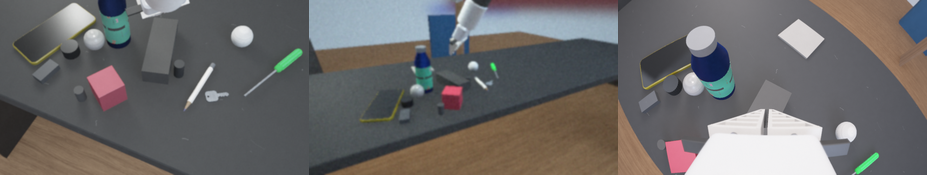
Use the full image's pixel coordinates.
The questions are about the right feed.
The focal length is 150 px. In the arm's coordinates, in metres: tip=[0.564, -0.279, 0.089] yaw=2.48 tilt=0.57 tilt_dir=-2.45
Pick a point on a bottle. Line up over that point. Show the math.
Bottle: pixel (711, 62)
Spot straight below the gripper: (761, 121)
Offset right in the picture ≈ -0.061 m
Offset up in the picture ≈ 0.049 m
Picture right, in the arm's axes = (cos(yaw), sin(yaw)) = (cos(2.48), sin(2.48)) = (-0.789, 0.614)
Picture up, in the arm's axes = (-sin(yaw), cos(yaw)) = (-0.614, -0.789)
Move = offset right · picture right + offset up · picture up = -0.061 · (-0.789, 0.614) + 0.049 · (-0.614, -0.789) = (0.018, -0.076) m
Target = tip + move = (0.564, -0.279) + (0.018, -0.076) = (0.582, -0.355) m
Distance to move = √(0.018² + (-0.076)²) = 0.078 m
Lined up already (within 0.02 m)? 0.078 ≥ 0.02, so no
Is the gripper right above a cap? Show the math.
Cap: pixel (672, 85)
Spot straight below the gripper: (761, 121)
Offset right in the picture ≈ -0.159 m
Offset up in the picture ≈ 0.054 m
Picture right, in the arm's axes = (cos(yaw), sin(yaw)) = (cos(2.48), sin(2.48)) = (-0.789, 0.614)
Picture up, in the arm's axes = (-sin(yaw), cos(yaw)) = (-0.614, -0.789)
Move = offset right · picture right + offset up · picture up = -0.159 · (-0.789, 0.614) + 0.054 · (-0.614, -0.789) = (0.092, -0.140) m
Target = tip + move = (0.564, -0.279) + (0.092, -0.140) = (0.656, -0.419) m
Distance to move = √(0.092² + (-0.140)²) = 0.168 m
Lined up (within 0.02 m)? 0.168 ≥ 0.02, so no
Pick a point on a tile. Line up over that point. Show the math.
Tile: pixel (801, 38)
Spot straight below the gripper: (761, 121)
Offset right in the picture ≈ 0.084 m
Offset up in the picture ≈ 0.183 m
Picture right, in the arm's axes = (cos(yaw), sin(yaw)) = (cos(2.48), sin(2.48)) = (-0.789, 0.614)
Picture up, in the arm's axes = (-sin(yaw), cos(yaw)) = (-0.614, -0.789)
Move = offset right · picture right + offset up · picture up = 0.084 · (-0.789, 0.614) + 0.183 · (-0.614, -0.789) = (-0.179, -0.093) m
Target = tip + move = (0.564, -0.279) + (-0.179, -0.093) = (0.385, -0.372) m
Distance to move = √((-0.179)² + (-0.093)²) = 0.202 m
Lined up already (within 0.02 m)? 0.202 ≥ 0.02, so no
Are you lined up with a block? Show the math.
Block: pixel (678, 157)
Spot straight below the gripper: (761, 121)
Offset right in the picture ≈ -0.118 m
Offset up in the picture ≈ -0.062 m
Picture right, in the arm's axes = (cos(yaw), sin(yaw)) = (cos(2.48), sin(2.48)) = (-0.789, 0.614)
Picture up, in the arm's axes = (-sin(yaw), cos(yaw)) = (-0.614, -0.789)
Move = offset right · picture right + offset up · picture up = -0.118 · (-0.789, 0.614) + (-0.062) · (-0.614, -0.789) = (0.131, -0.024) m
Target = tip + move = (0.564, -0.279) + (0.131, -0.024) = (0.695, -0.303) m
Distance to move = √(0.131² + (-0.024)²) = 0.133 m
Lined up (within 0.02 m)? 0.133 ≥ 0.02, so no
